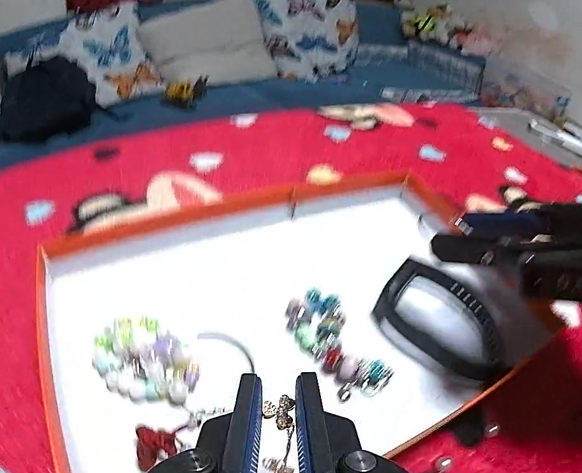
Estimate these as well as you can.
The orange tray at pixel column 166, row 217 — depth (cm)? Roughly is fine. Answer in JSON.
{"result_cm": 25}
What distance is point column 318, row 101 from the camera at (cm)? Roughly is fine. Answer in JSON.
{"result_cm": 150}
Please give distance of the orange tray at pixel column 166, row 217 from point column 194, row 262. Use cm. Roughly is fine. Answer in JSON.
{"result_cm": 4}
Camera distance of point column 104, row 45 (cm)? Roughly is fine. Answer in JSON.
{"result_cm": 134}
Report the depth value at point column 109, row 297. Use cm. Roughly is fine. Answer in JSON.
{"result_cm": 22}
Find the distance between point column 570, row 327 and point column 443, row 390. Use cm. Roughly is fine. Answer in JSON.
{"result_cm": 15}
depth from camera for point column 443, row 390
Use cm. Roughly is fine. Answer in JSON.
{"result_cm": 20}
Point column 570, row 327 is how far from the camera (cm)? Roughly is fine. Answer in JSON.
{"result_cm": 25}
